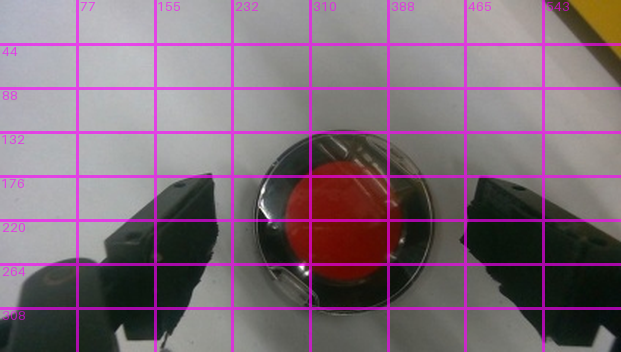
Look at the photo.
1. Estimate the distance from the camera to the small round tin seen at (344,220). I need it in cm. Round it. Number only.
11
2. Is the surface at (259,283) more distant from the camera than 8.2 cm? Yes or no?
Yes.
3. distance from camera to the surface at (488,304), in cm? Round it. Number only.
12
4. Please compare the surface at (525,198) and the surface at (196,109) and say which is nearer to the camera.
surface at (525,198)
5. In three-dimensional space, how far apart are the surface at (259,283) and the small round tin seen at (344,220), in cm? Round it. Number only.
4
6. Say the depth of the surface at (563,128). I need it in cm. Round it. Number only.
12
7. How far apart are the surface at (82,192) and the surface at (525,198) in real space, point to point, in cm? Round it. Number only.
13
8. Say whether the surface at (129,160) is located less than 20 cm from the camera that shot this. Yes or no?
Yes.
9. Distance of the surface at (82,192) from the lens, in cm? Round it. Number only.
11
